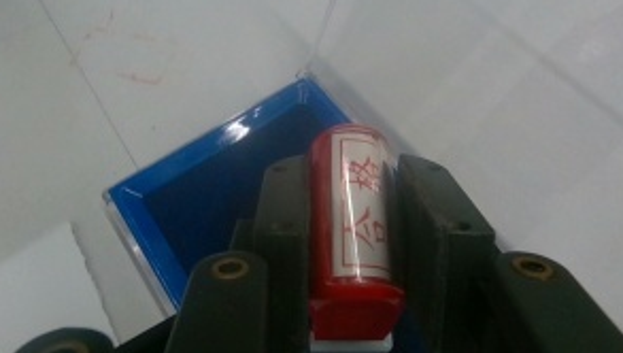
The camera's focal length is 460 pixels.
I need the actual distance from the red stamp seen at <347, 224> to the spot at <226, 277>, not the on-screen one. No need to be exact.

3 cm

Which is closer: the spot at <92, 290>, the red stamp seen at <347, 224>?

That's the red stamp seen at <347, 224>.

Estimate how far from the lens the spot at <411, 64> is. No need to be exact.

Depth: 20 cm.

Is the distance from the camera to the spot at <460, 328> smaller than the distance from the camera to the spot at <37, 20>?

Yep.

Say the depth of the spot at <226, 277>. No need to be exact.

It's roughly 7 cm from the lens.

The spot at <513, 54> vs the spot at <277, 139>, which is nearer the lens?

The spot at <277, 139> sits closer.

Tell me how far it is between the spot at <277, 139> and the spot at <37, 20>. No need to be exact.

My estimate is 14 cm.

